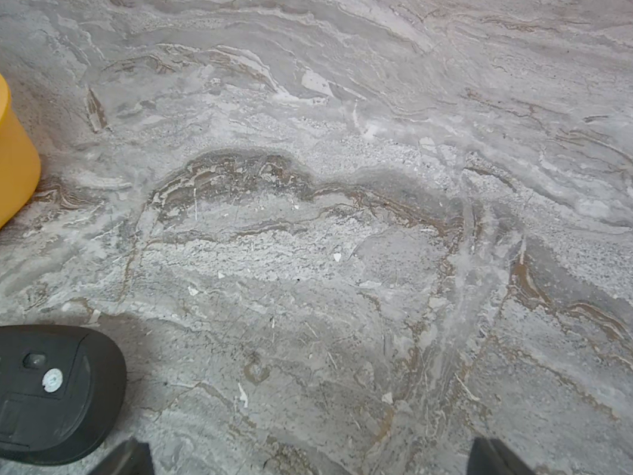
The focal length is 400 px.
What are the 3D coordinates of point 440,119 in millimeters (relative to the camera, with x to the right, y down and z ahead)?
(104, -93, 335)

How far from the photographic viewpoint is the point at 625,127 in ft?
1.105

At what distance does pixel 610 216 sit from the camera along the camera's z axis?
29.2 centimetres

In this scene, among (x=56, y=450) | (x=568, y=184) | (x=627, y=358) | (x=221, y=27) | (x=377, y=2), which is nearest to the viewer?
(x=56, y=450)

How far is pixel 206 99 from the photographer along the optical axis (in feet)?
1.112

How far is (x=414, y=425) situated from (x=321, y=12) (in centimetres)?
36.5

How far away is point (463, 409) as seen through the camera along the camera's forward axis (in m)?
0.224

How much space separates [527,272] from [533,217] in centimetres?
4.4

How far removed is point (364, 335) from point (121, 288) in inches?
6.09

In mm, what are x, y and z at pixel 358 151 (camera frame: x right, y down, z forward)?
(33, -63, 315)

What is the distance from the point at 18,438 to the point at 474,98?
1.244 ft

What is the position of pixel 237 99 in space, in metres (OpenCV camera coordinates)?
(-0.068, -0.110, 0.340)

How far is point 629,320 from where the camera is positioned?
0.253m

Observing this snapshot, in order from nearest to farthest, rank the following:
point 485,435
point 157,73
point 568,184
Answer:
point 485,435 < point 568,184 < point 157,73

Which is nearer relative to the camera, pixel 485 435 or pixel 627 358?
pixel 485 435

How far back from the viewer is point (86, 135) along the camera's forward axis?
0.315 m

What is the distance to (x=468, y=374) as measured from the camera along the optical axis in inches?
9.19

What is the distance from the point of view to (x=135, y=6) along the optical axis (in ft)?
1.317

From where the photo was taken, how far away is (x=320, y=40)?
383 mm

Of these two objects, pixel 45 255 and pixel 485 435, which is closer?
pixel 485 435

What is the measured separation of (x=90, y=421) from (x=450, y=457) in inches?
7.09

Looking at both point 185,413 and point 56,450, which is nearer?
point 56,450

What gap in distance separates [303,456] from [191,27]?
36.5cm
